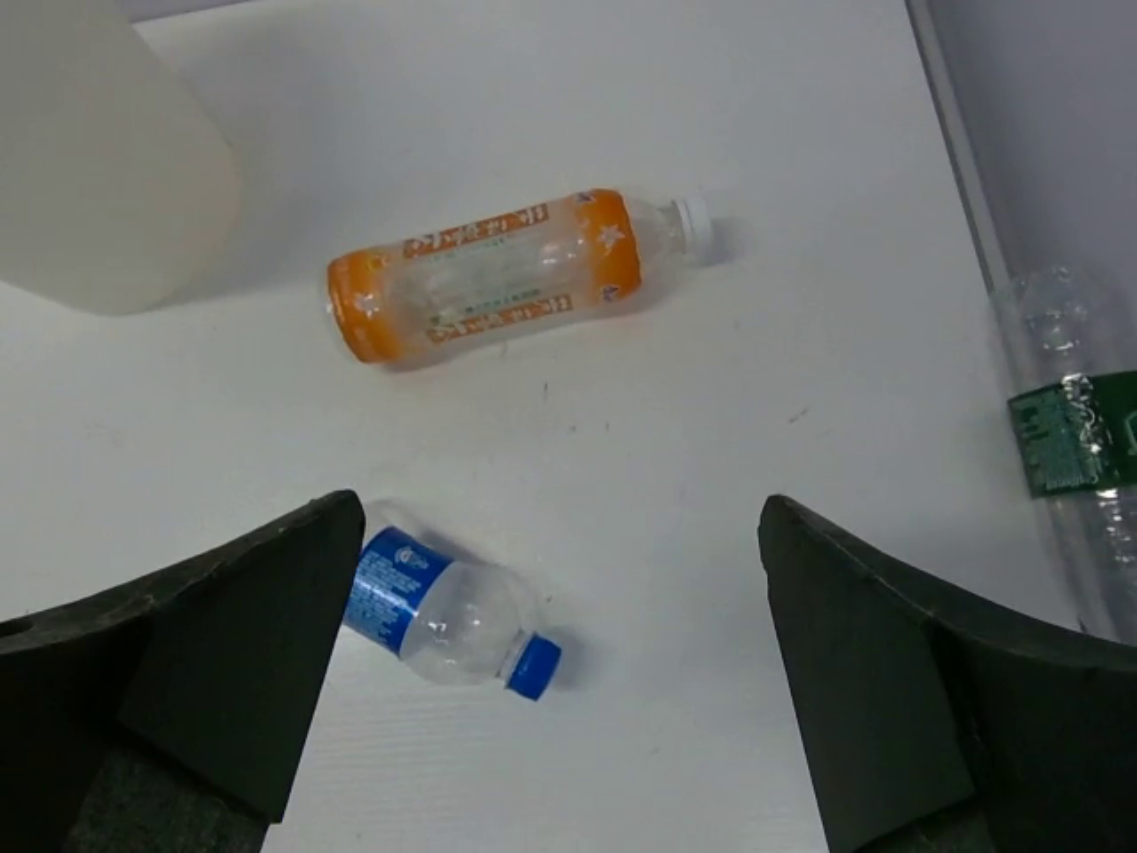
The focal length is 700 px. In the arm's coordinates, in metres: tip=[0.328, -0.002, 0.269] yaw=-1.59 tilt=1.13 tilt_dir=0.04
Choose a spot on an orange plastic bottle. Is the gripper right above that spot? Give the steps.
Orange plastic bottle: pixel (413, 297)
Where the gripper would land: (625, 568)
Error right in the picture ≈ -0.109 m
Error up in the picture ≈ 0.139 m
Picture right, in the arm's axes = (cos(yaw), sin(yaw)) = (cos(-1.59), sin(-1.59)) = (-0.019, -1.000)
Picture up, in the arm's axes = (-sin(yaw), cos(yaw)) = (1.000, -0.019)
Move = error right × picture right + error up × picture up = -0.109 × (-0.019, -1.000) + 0.139 × (1.000, -0.019) = (0.141, 0.106) m
Goal = tip + move = (0.328, -0.002) + (0.141, 0.106) = (0.469, 0.104) m
Length of the move = √(0.141² + 0.106²) = 0.176 m
Lined up (within 0.02 m)? 0.176 ≥ 0.02, so no
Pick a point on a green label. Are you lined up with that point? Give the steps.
Green label: pixel (1075, 425)
Where the gripper would land: (625, 568)
Error right in the picture ≈ 0.224 m
Error up in the picture ≈ 0.066 m
Picture right, in the arm's axes = (cos(yaw), sin(yaw)) = (cos(-1.59), sin(-1.59)) = (-0.019, -1.000)
Picture up, in the arm's axes = (-sin(yaw), cos(yaw)) = (1.000, -0.019)
Move = error right × picture right + error up × picture up = 0.224 × (-0.019, -1.000) + 0.066 × (1.000, -0.019) = (0.062, -0.225) m
Goal = tip + move = (0.328, -0.002) + (0.062, -0.225) = (0.390, -0.227) m
Length of the move = √(0.062² + (-0.225)²) = 0.233 m
Lined up (within 0.02 m)? 0.233 ≥ 0.02, so no
